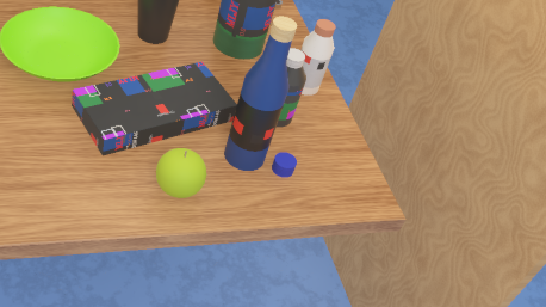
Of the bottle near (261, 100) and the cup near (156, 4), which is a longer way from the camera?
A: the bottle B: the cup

B

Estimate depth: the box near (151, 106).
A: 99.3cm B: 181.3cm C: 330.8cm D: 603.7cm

A

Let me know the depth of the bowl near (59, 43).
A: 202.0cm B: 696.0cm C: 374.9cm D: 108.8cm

D

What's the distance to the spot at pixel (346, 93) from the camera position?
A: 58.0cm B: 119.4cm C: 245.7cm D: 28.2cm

C

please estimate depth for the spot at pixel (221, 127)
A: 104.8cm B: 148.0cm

A

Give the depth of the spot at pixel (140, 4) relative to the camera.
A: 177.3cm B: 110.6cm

B

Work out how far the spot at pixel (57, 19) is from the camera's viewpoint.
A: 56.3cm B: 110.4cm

B

